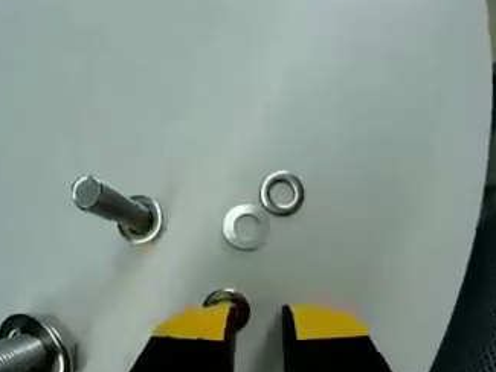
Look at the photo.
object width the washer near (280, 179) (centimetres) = 1.9
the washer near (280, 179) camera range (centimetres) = 14.4
